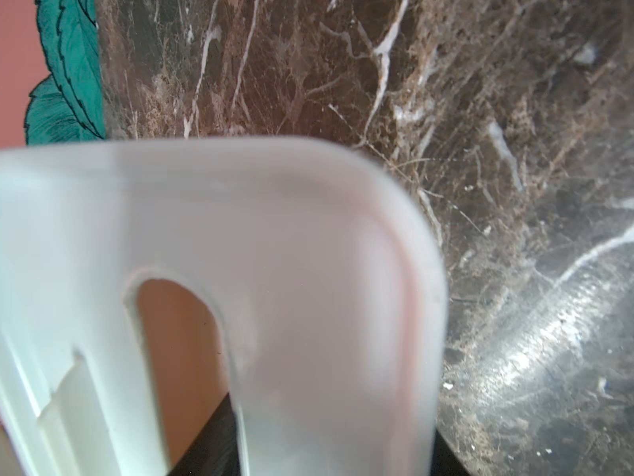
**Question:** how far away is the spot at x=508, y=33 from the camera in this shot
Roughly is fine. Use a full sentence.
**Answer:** From the lens, the spot at x=508, y=33 is about 15 cm away.

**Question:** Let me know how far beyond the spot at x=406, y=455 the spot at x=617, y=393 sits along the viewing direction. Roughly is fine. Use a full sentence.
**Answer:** The depth gap between the spot at x=406, y=455 and the farther spot at x=617, y=393 is 11 cm.

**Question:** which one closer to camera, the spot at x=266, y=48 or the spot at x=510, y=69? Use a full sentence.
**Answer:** Of the spot at x=510, y=69 and the spot at x=266, y=48, the one nearer the lens is the spot at x=510, y=69.

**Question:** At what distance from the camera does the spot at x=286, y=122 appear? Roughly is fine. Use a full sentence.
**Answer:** In this image, the depth of the spot at x=286, y=122 is roughly 22 cm.

